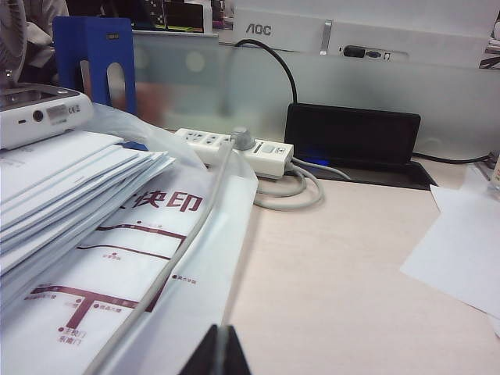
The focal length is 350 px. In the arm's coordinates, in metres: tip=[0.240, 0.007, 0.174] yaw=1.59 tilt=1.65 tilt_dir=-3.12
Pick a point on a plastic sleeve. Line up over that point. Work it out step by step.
Plastic sleeve: pixel (94, 235)
Going straight down, the gripper lands: below the picture
Error right in the picture: about -0.143 m
Error up in the picture: about 0.220 m
Picture right, in the arm's axes = (cos(yaw), sin(yaw)) = (cos(1.59), sin(1.59)) = (-0.019, 1.000)
Picture up, in the arm's axes = (-sin(yaw), cos(yaw)) = (-1.000, -0.019)
Move = error right * picture right + error up * picture up = -0.143 * (-0.019, 1.000) + 0.220 * (-1.000, -0.019) = (-0.217, -0.147) m
Goal = tip + move = (0.240, 0.007) + (-0.217, -0.147) = (0.023, -0.140) m
Length of the move = sqrt((-0.217)^2 + (-0.147)^2) = 0.262 m
Lined up already (within 0.02 m)? 0.262 >= 0.02, so no
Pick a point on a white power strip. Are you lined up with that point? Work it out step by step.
White power strip: pixel (269, 162)
Going straight down, the gripper lands: below the picture
Error right in the picture: about 0.030 m
Error up in the picture: about 0.414 m
Picture right, in the arm's axes = (cos(yaw), sin(yaw)) = (cos(1.59), sin(1.59)) = (-0.019, 1.000)
Picture up, in the arm's axes = (-sin(yaw), cos(yaw)) = (-1.000, -0.019)
Move = error right * picture right + error up * picture up = 0.030 * (-0.019, 1.000) + 0.414 * (-1.000, -0.019) = (-0.415, 0.022) m
Goal = tip + move = (0.240, 0.007) + (-0.415, 0.022) = (-0.175, 0.029) m
Length of the move = sqrt((-0.415)^2 + 0.022^2) = 0.416 m
Lined up (within 0.02 m)? 0.416 >= 0.02, so no
